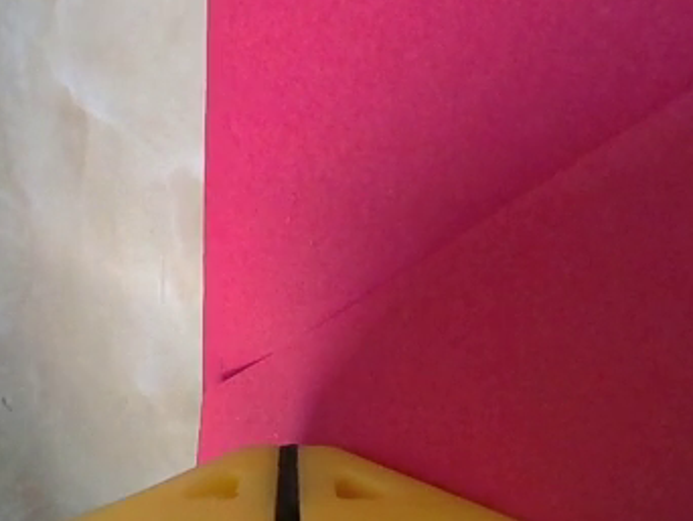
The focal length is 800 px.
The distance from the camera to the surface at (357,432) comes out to 8.9 centimeters.
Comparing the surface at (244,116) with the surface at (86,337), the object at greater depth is the surface at (86,337).
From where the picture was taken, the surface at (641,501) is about 6.9 centimeters away.
